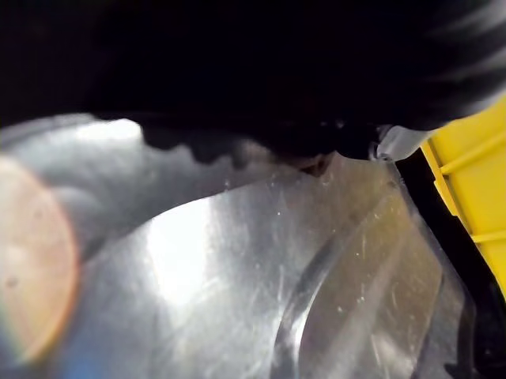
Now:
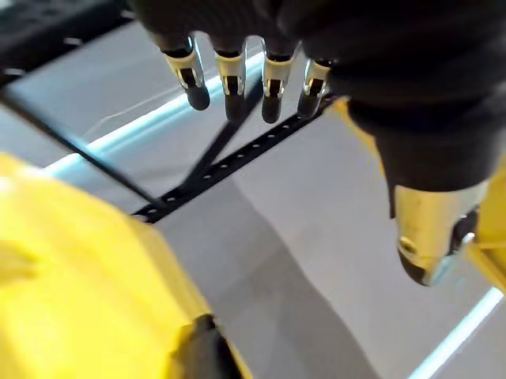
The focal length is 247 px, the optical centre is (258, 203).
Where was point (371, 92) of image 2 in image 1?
on the gripper
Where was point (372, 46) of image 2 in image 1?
on the gripper
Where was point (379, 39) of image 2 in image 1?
on the gripper
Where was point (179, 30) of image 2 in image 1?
on the gripper
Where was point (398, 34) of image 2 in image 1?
on the gripper
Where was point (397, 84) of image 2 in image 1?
on the gripper
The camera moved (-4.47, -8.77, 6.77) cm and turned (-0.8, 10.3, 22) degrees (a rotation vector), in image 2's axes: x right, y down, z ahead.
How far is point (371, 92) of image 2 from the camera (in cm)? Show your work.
Same point in image 1: it moves with the camera, so can't triangulate
Estimated depth: about 6.0 cm
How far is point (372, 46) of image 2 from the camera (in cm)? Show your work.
Same point in image 1: it moves with the camera, so can't triangulate
Estimated depth: about 5.1 cm
